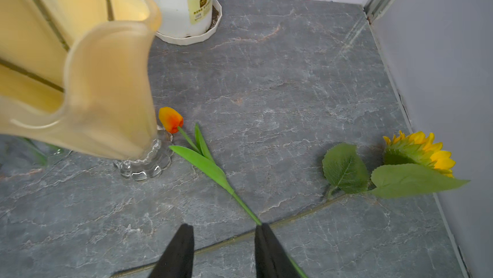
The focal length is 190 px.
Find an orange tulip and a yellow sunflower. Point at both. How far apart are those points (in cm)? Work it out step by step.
Orange tulip: at (170, 120), depth ≈ 30.4 cm
Yellow sunflower: at (421, 149), depth ≈ 26.9 cm
Offset in the image plane ≈ 35.8 cm
Depth offset = 30.4 − 26.9 = 3.5 cm
Distance = √(offset in the image plane² + depth offset²) = √(35.8² + 3.5²) = 36.0 cm
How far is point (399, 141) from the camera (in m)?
0.297
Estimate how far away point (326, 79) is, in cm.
39.2
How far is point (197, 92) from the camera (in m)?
0.363
